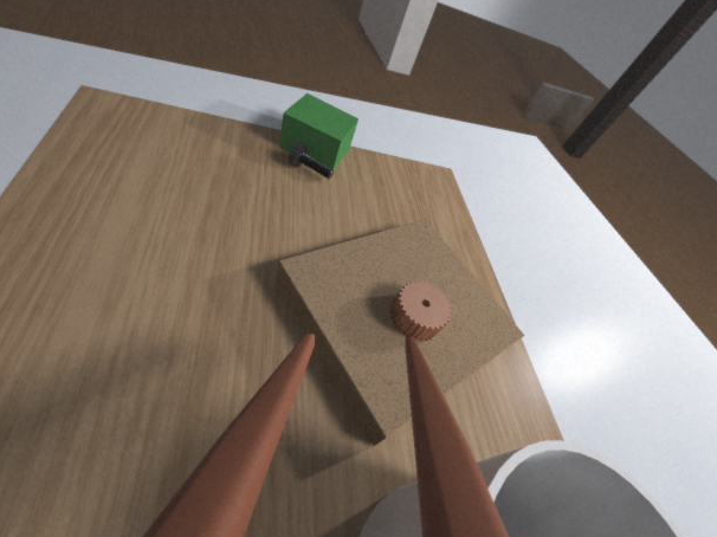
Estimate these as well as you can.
fingertips to the box at [365, 330], forward component along the approach axis only, in centimetres? Answer in a sentence.
Ignoring sideways offset, the box at [365, 330] is ahead of the fingertips along the tool axis by 6.4cm.

For alignment with the bolt at [301, 157], how should the TCP move across and up or down in its own frame, in centimetres? Answer in a sentence.
The end effector points straight at the bolt at [301, 157] after shifting 7.2cm left and 7.8cm up.

How far are you from the block at [318, 130]? Measure from the fingertips. Give it in centimetres. Answer in a sentence.
The gap between the jaw tips and the block at [318, 130] is about 24.4cm.

Which direction, left or right, aligns the end effector with the gear at [420, 310]? Answer in a sentence.
For alignment with the gear at [420, 310], the direction of travel is right.

